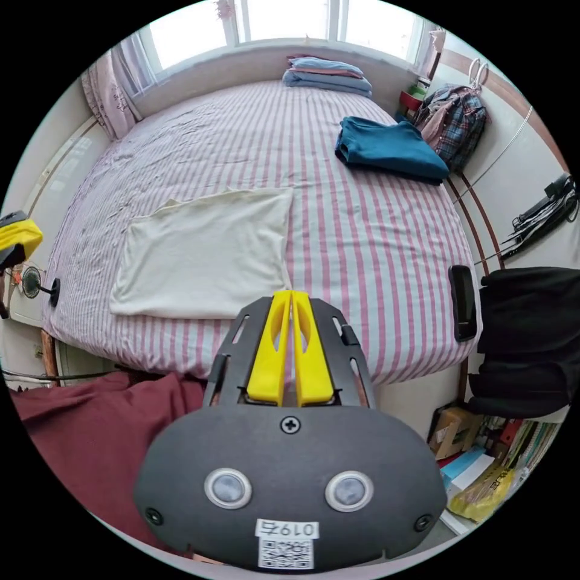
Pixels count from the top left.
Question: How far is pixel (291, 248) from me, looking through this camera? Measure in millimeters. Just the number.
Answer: 327

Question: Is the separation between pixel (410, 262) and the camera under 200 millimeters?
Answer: No.

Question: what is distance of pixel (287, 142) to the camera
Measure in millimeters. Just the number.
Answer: 409

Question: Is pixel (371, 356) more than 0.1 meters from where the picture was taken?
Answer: Yes.

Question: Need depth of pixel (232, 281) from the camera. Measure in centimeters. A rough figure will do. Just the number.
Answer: 31

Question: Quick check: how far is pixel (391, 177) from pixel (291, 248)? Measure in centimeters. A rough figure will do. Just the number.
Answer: 37

